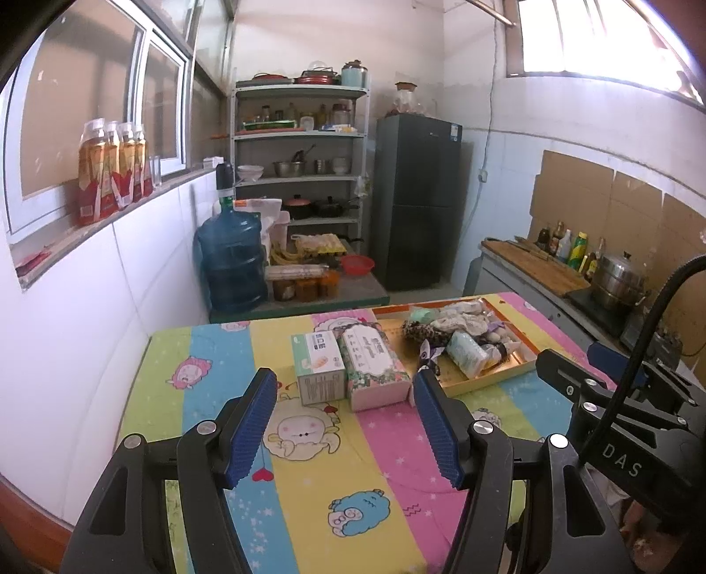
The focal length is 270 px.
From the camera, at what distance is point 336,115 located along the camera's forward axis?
6.191 ft

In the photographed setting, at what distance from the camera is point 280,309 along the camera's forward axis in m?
1.134

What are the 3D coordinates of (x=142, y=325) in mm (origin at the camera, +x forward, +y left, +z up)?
(465, 444, -51)

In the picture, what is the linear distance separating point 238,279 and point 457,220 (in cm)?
199.8

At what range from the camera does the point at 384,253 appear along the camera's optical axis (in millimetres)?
2251

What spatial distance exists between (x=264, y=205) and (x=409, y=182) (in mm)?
1151

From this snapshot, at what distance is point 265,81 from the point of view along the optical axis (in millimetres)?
1398

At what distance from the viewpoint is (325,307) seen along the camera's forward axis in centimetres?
118.5

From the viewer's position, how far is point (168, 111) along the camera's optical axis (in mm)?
788

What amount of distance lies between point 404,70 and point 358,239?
1764mm

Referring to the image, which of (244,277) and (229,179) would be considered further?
(244,277)

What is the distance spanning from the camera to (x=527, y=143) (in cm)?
135.3

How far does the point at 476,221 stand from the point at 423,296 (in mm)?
818

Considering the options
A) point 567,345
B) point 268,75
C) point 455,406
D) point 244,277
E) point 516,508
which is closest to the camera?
point 455,406

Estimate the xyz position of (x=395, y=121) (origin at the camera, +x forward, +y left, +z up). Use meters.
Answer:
(1.686, -0.348, 1.346)

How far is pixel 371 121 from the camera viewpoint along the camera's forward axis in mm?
2055

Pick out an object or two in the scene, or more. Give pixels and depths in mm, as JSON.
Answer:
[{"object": "light-blue packet", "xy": [466, 353], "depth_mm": 422}, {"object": "floral tissue box", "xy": [375, 367], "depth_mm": 376}, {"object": "shallow orange-rimmed box", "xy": [471, 383], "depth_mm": 390}, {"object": "green-white carton", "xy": [318, 367], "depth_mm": 362}]

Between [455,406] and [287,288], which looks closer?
[455,406]
